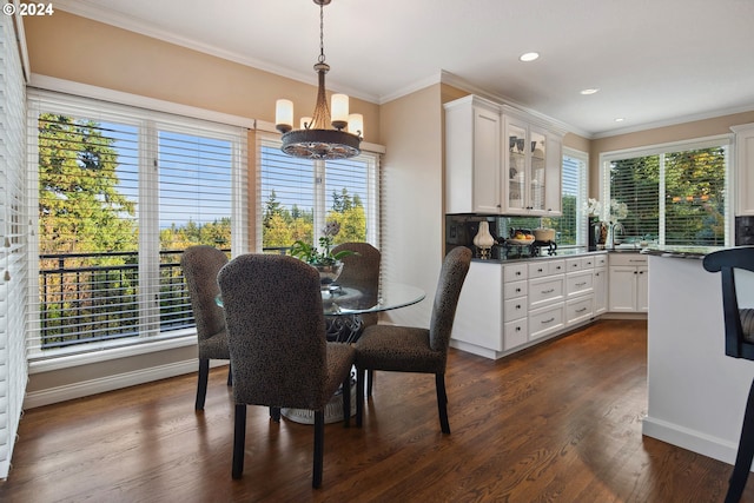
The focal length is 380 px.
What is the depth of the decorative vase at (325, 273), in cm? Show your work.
Edge pixels: (308, 264), (342, 264)
Physical span ≈ 20.6 cm
Span in the image = 342 − 308 = 34 px
Depth = focal length × physical span ÷ span in the image = 380 × 20.6 ÷ 34 = 230.2 cm
